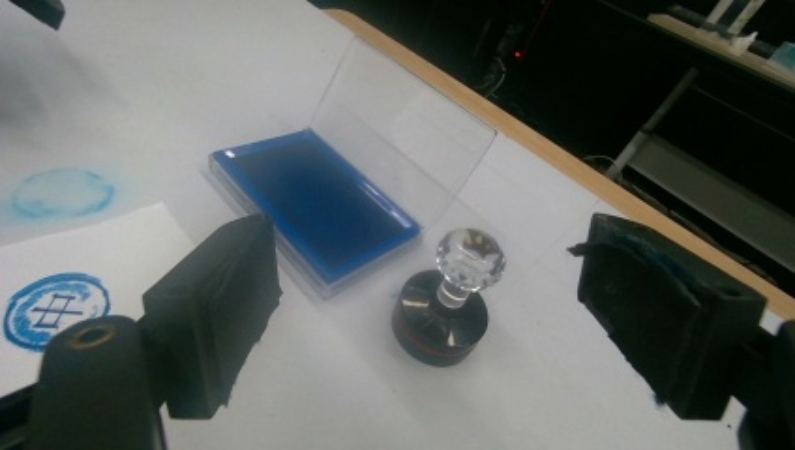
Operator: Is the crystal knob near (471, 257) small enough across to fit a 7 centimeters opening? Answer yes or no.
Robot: yes
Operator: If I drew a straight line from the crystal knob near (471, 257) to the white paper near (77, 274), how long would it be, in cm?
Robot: ~20.3 centimeters
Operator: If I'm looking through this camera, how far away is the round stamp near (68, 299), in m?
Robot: ~0.200 meters
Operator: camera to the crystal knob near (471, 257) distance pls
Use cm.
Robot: ~19.7 centimeters
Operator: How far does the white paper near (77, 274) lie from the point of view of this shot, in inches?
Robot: ~8.3 inches
